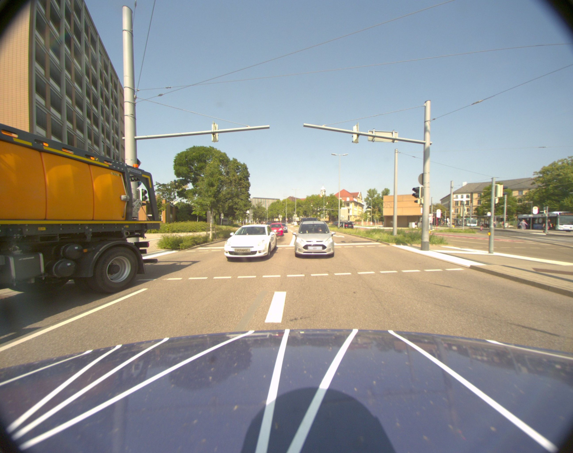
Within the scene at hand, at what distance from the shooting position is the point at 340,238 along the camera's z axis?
59.3ft

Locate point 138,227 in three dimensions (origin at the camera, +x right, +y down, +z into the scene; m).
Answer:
(-3.92, -0.02, 5.30)

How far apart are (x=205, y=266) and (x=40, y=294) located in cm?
410

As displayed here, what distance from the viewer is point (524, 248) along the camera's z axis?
12144 millimetres

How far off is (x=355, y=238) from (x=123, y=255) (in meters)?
16.4

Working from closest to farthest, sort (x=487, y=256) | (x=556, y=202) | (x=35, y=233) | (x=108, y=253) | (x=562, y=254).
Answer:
(x=35, y=233) < (x=108, y=253) < (x=487, y=256) < (x=562, y=254) < (x=556, y=202)

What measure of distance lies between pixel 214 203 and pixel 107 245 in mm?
11718

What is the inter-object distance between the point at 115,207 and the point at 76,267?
1.45m

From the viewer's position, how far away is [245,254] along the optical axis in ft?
25.0

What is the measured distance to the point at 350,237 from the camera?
63.1 feet

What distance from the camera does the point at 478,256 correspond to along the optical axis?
9.21 metres

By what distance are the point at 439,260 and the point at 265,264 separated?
689cm

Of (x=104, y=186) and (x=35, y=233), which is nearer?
(x=35, y=233)

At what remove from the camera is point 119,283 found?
481 cm

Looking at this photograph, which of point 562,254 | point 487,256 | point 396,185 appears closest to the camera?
point 487,256

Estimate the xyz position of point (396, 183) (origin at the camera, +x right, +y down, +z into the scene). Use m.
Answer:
(8.56, -3.56, 15.88)

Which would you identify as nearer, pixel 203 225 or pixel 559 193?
pixel 203 225

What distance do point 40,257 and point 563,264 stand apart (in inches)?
612

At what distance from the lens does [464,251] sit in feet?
36.0

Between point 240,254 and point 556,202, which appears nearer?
point 240,254

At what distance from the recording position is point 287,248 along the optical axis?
41.7 ft

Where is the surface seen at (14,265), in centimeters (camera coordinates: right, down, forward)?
(-433, 59, 318)

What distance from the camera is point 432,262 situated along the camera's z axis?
786 centimetres
